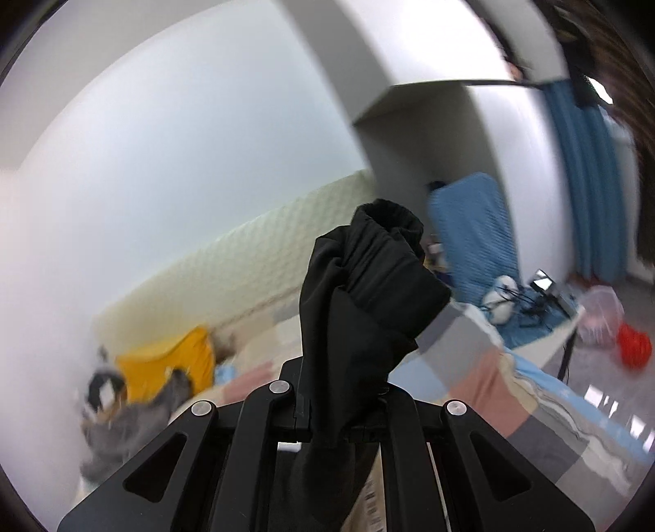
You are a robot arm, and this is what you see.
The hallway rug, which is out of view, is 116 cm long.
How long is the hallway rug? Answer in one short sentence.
The hallway rug is 116 cm long.
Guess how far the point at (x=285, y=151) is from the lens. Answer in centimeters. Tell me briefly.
Looks like 106.3 cm.
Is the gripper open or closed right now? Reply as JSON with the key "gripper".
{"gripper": "closed"}
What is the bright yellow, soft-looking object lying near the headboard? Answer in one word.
Pillow
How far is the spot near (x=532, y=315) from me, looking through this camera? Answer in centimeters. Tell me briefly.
Estimated at 65.1 cm.
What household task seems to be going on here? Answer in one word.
Tidying
